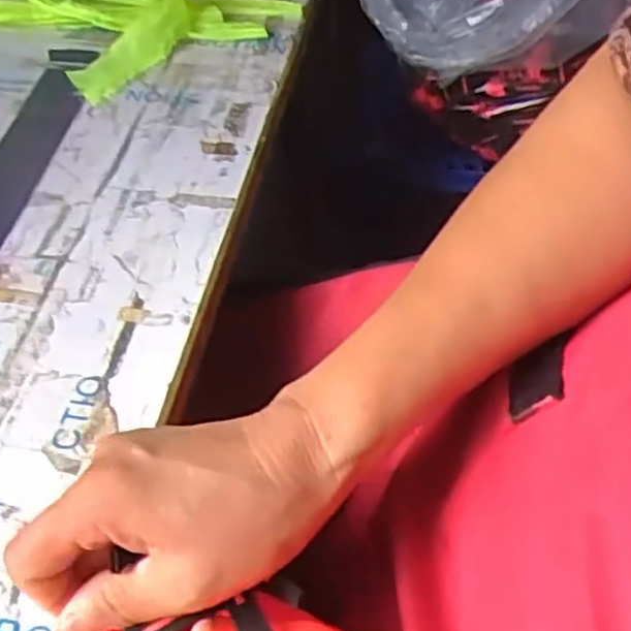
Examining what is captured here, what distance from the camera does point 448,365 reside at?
0.305 m

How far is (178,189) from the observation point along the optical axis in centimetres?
47.4

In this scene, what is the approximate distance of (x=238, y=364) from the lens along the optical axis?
48.4cm

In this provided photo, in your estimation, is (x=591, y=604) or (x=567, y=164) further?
(x=567, y=164)

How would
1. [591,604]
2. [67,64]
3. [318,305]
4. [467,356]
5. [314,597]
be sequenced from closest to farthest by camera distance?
[591,604], [467,356], [314,597], [318,305], [67,64]

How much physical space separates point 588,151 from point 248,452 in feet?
0.608

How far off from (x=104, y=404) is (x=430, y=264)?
16.9 cm

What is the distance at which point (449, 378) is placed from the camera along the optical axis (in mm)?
307

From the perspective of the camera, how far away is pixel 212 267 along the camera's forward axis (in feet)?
1.407

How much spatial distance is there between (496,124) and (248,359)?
37.1cm

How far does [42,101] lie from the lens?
0.531m

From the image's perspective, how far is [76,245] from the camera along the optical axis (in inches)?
17.44

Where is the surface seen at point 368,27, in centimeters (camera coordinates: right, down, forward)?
(4.4, -24.1, 65.0)

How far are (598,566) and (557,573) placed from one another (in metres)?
0.020

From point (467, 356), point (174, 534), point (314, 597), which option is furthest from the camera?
point (314, 597)

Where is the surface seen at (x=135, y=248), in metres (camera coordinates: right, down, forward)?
(-0.103, -0.038, 0.441)

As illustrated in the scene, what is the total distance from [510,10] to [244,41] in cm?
20.6

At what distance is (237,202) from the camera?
18.35 inches

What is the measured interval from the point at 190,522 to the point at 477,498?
0.127 meters

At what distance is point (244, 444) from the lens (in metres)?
0.286

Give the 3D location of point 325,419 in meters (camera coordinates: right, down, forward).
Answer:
(0.004, 0.039, 0.288)

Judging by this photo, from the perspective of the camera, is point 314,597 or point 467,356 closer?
point 467,356

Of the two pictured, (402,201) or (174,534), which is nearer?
(174,534)
